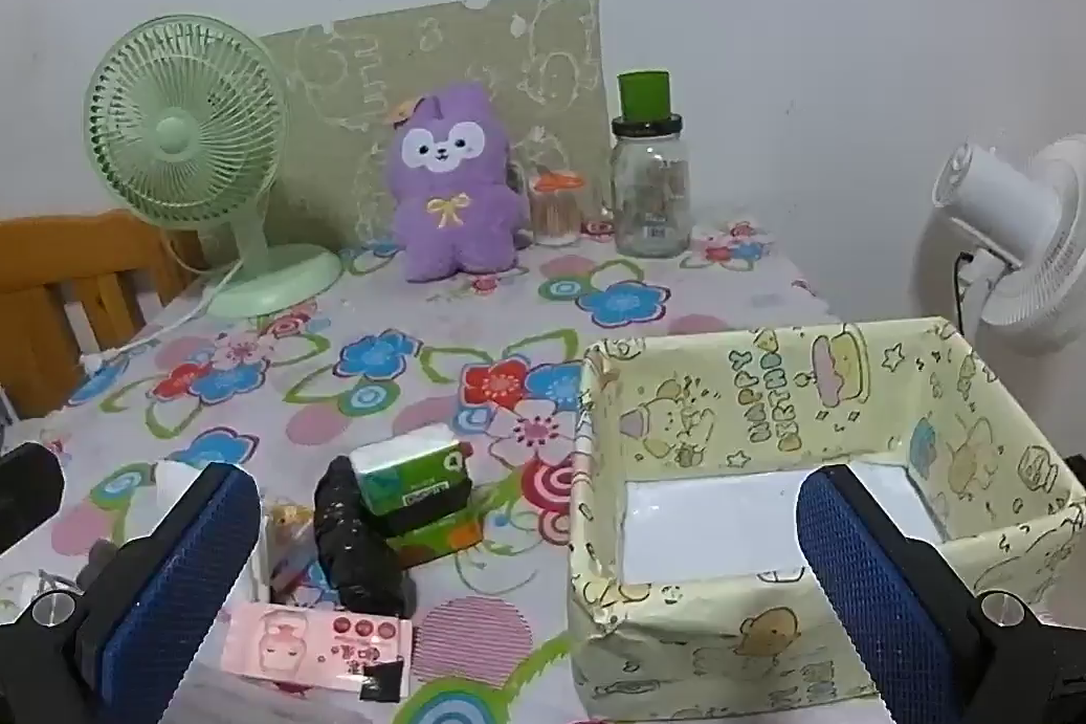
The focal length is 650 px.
<question>From the camera's perspective, is 'to the left of the green lid' a wrong description of where the green desk fan at (186, 108) is?</question>
<answer>no</answer>
<question>If this image were projected onto a thin screen and watched from behind the screen, would the green desk fan at (186, 108) appear to the right or left of the green lid?</question>
<answer>right</answer>
<question>If the frame were rotated by one half-turn, where would the white floor fan at (1054, 226) sit relative to the purple plush toy, left or right?</question>
<answer>left</answer>
